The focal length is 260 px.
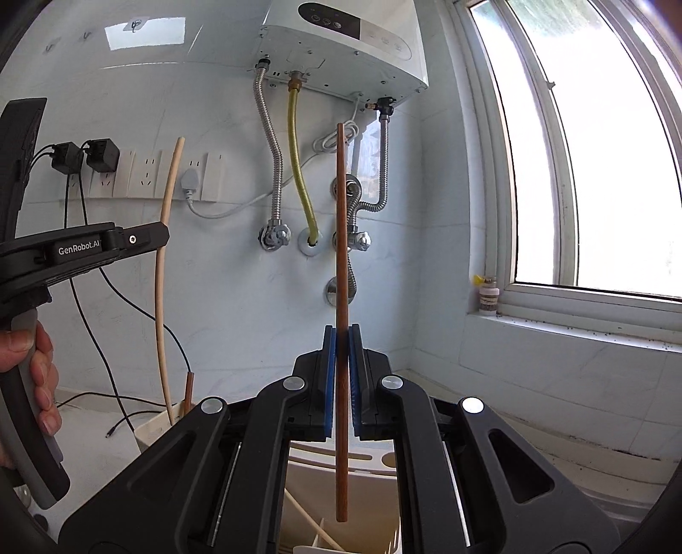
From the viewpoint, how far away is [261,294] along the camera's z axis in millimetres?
456

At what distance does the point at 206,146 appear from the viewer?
38.4 cm

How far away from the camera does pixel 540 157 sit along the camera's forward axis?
41.4cm

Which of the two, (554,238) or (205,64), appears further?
(554,238)

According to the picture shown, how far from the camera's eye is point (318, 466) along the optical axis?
14.4 cm

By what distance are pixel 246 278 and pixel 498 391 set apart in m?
0.526

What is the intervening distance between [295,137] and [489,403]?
629 mm

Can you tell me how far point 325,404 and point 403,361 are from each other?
23.87 inches

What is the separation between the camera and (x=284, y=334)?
1.574 ft

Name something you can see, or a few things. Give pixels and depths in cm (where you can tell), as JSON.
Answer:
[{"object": "dark brown chopstick", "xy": [341, 222]}, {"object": "white water heater", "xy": [341, 38]}, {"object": "small bottle", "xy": [488, 293], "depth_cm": 47.4}, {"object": "holder", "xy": [377, 481], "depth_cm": 13.3}, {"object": "pale chopstick", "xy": [315, 523]}]

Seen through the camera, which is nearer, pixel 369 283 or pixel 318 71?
pixel 318 71

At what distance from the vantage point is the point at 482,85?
0.485m

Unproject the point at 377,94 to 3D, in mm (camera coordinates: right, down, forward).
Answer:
(80, -371, 463)

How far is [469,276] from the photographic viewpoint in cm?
49.8

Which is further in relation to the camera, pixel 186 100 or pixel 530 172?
pixel 530 172

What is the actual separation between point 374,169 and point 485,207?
26.8cm

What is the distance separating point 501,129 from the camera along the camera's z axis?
0.468 meters

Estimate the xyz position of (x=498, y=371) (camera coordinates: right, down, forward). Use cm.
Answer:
(30.8, 19.7, 41.3)
